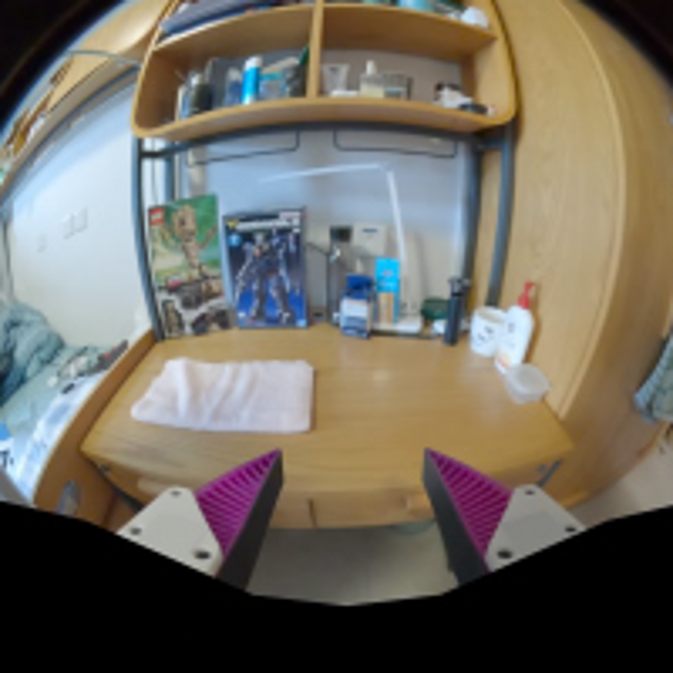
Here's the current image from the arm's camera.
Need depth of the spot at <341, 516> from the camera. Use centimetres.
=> 39.8cm
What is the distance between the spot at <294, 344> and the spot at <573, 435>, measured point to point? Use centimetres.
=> 67.8cm
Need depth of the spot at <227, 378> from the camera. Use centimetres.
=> 55.6cm
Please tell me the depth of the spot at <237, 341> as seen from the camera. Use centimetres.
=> 71.5cm
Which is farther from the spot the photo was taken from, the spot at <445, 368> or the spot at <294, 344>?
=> The spot at <294, 344>
